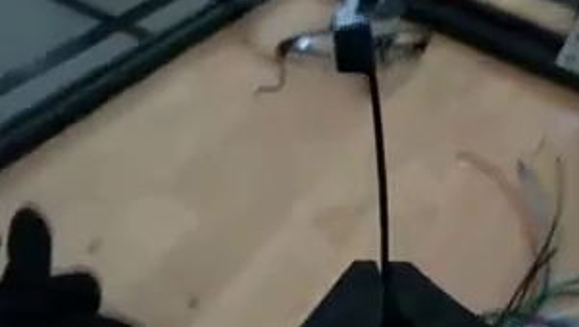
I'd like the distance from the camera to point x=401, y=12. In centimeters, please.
59.7 cm
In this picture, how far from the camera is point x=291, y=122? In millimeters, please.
495 mm
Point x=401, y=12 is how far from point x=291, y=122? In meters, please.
0.185 m
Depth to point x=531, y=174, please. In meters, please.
0.494 m
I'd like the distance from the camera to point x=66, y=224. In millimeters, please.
388 mm
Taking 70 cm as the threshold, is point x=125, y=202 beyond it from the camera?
No
